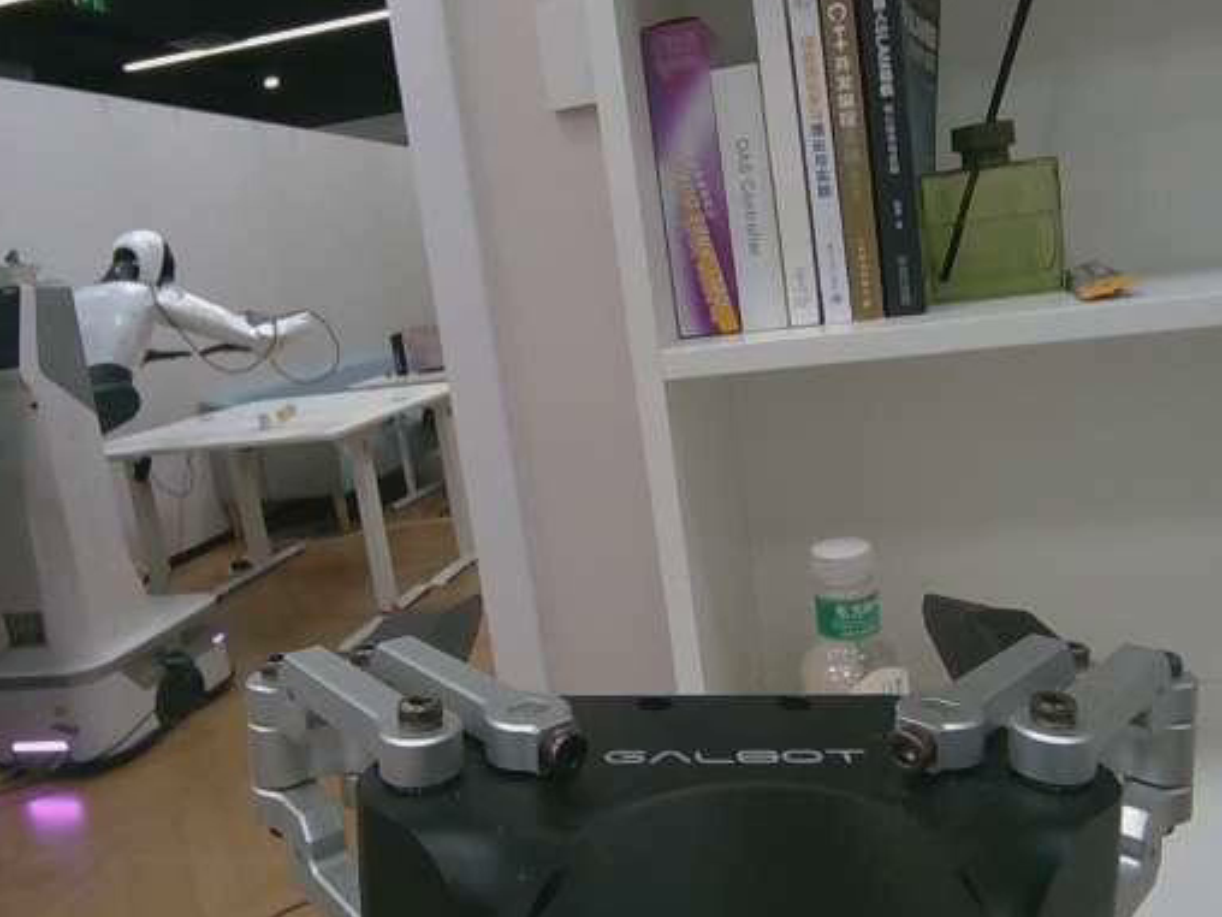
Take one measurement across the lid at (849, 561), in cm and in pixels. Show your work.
Real size ≈ 3.9 cm
Edges: (811, 561), (871, 561)
Apparent size = 871 − 811 = 60 px
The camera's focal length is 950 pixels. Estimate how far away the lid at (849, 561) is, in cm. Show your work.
Depth = focal length × real size ÷ apparent size = 950 × 3.9 ÷ 60 = 61.8 cm
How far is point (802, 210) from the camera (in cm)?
60.1
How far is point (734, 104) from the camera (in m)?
0.604
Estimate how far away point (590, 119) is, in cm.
81.9
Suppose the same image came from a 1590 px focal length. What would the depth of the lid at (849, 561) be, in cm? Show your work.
Depth = focal length × real size ÷ apparent size = 1590 × 3.9 ÷ 60 = 103.3 cm
